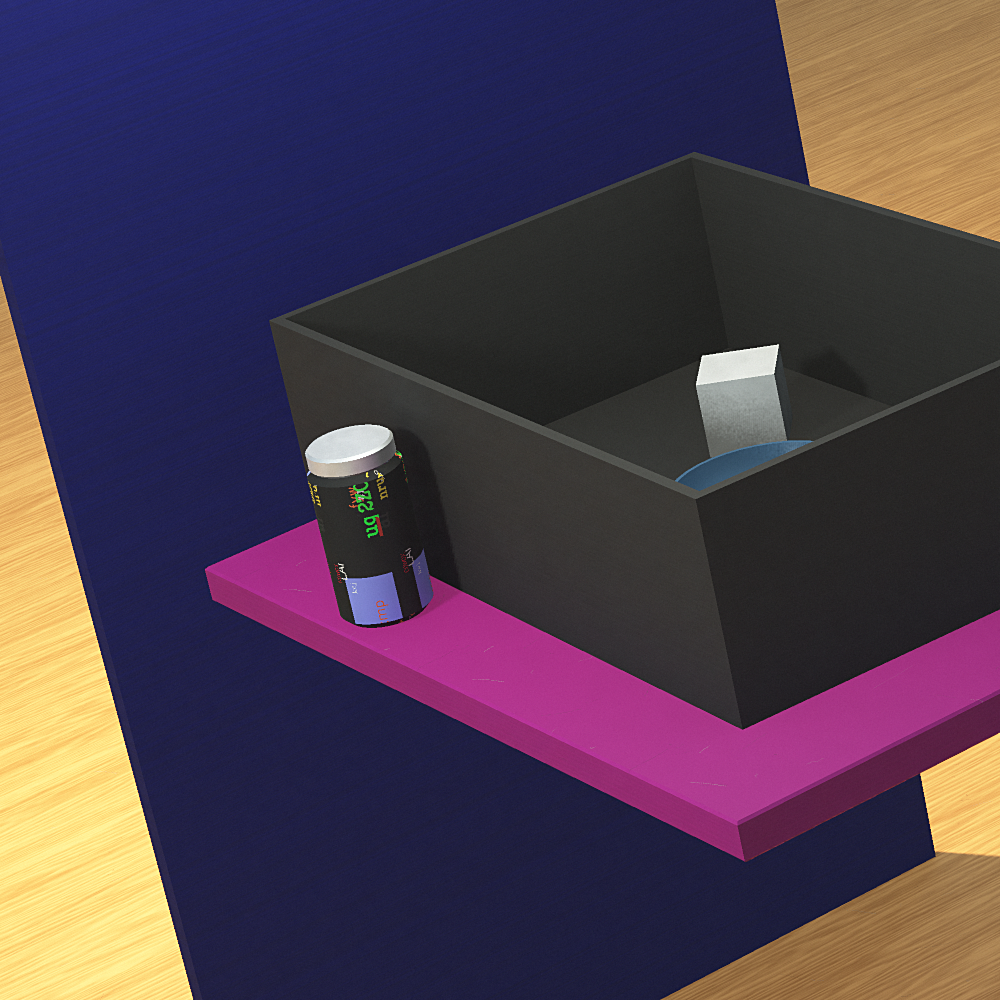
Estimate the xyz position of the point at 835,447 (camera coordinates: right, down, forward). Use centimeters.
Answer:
(22.3, -3.5, 281.6)

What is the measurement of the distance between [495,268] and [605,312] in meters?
0.11

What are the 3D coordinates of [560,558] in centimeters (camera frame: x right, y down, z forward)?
(4.2, 4.1, 297.5)

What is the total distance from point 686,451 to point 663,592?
45.0cm

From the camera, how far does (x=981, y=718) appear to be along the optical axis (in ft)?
9.19

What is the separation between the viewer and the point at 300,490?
11.685ft

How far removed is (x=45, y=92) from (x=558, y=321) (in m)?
0.45

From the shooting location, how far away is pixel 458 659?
9.940 ft

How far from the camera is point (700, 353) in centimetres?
346.8

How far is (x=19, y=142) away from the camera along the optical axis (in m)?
3.35

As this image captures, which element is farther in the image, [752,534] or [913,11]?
[913,11]

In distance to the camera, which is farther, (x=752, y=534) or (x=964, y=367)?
(x=964, y=367)

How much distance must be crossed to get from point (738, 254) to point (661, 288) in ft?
0.23

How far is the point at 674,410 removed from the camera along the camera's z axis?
3378 millimetres

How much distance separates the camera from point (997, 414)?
2880mm

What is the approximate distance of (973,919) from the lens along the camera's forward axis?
12.829 ft

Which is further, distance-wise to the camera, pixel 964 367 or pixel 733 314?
pixel 733 314

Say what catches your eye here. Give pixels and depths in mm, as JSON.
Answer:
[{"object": "cube", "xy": [744, 399], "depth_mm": 3249}]
